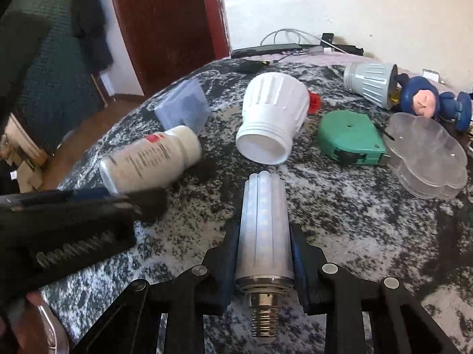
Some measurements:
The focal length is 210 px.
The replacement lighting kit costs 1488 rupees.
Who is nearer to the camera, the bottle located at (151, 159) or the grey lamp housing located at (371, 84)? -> The bottle
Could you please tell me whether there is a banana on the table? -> No, there isn't.
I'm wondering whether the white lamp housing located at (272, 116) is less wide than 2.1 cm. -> No
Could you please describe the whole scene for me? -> A black gripper reaches over a table with a mottled black and white surface, where several small objects are spread out. Among them are white plastic items, a green case, a clear scalloped container and a blue figure. A wall and a reddish-brown door are in the background.
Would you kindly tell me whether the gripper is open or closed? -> The gripper is partly open, with its fingers apart on either side of a white bulb.
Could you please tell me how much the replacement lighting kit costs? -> 1488 rupees
